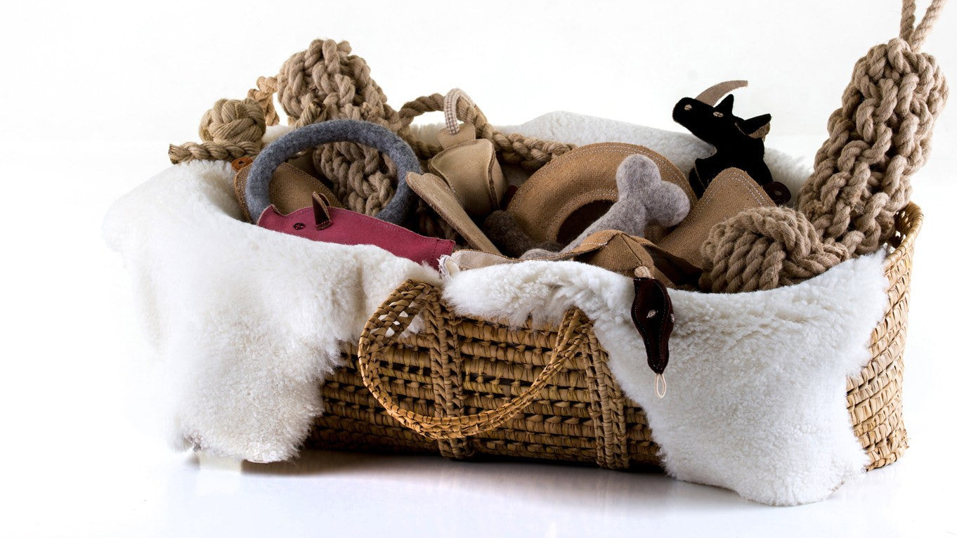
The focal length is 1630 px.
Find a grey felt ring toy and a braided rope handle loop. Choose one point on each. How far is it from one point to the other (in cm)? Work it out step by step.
Grey felt ring toy: pixel (334, 135), depth ≈ 180.6 cm
Braided rope handle loop: pixel (449, 425), depth ≈ 148.2 cm
Offset in the image plane ≈ 31.0 cm
Depth offset = 180.6 - 148.2 = 32.4 cm
Total distance = √(offset in the image plane² + depth offset²) = √(31.0² + 32.4²) = 44.8 cm
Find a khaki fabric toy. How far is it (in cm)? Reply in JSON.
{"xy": [580, 189], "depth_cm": 184.1}
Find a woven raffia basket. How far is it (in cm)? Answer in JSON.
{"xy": [548, 385], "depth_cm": 153.5}
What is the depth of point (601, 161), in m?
1.842
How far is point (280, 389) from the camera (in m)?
1.589
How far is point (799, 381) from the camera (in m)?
1.481
